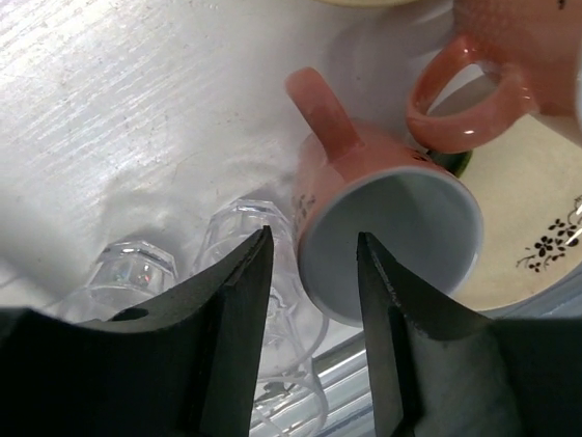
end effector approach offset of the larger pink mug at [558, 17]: 2.8cm
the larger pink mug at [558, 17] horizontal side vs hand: right
